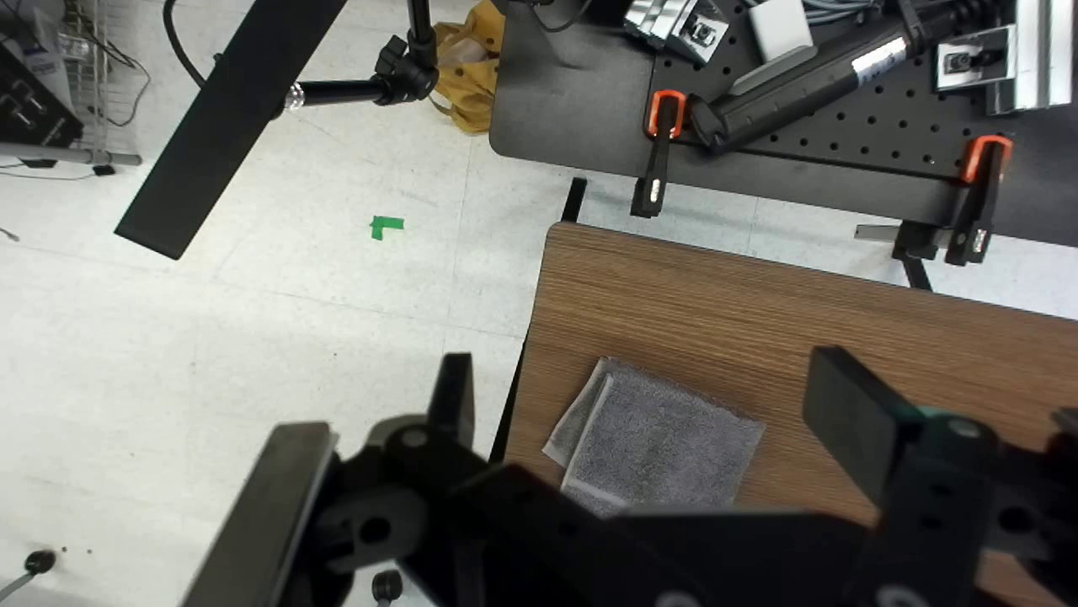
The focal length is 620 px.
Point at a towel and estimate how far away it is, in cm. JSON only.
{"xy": [669, 438], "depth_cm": 60.0}
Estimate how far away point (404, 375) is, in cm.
154.6
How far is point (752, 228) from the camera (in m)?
1.371
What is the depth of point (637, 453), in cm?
60.6
